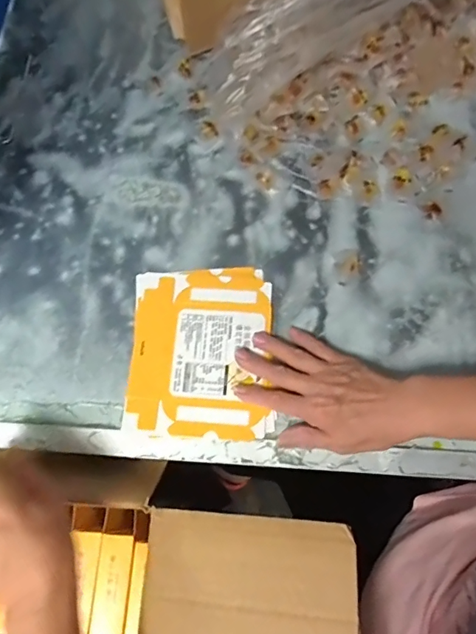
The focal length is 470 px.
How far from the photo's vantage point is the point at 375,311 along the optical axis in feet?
1.620

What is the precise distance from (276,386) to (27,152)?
425mm

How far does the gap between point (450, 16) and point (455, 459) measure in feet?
1.900

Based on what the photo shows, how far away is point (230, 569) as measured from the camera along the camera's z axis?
37.3cm

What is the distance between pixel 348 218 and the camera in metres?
0.533

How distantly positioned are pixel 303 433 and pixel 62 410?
24.0cm

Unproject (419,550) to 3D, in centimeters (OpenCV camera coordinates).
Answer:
(16.3, 21.0, 41.8)

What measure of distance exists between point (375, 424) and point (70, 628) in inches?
11.07

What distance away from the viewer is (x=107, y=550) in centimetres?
51.9

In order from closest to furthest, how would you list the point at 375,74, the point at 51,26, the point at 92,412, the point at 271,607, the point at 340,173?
the point at 271,607 < the point at 92,412 < the point at 340,173 < the point at 375,74 < the point at 51,26

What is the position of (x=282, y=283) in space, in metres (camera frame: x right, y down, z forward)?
(0.049, -0.037, 0.507)

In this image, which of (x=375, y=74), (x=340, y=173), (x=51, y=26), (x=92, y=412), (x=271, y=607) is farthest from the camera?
(x=51, y=26)

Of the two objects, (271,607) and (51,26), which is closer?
(271,607)

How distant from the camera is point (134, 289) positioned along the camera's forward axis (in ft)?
1.662

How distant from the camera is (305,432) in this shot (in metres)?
0.433

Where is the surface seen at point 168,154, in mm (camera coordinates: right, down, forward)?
(-85, -198, 569)

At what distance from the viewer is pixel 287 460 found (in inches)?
17.38

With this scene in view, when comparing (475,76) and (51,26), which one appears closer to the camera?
(475,76)

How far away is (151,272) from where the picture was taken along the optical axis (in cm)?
51.1

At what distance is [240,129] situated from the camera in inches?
20.54

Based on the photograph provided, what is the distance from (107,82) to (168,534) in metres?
0.546

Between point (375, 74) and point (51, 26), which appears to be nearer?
point (375, 74)

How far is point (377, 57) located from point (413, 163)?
0.476 feet
